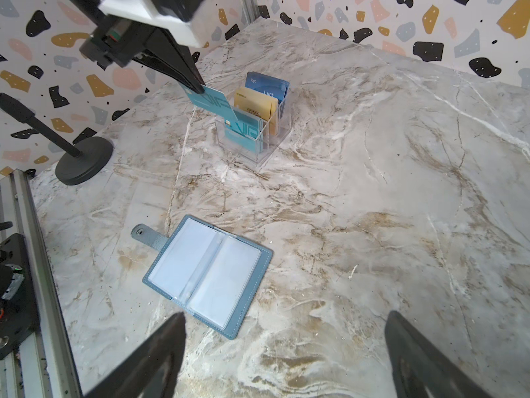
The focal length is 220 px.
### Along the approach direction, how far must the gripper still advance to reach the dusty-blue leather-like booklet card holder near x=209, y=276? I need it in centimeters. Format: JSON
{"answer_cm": 15.0}

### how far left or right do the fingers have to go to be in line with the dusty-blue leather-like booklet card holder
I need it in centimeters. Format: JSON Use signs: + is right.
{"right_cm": -9.9}

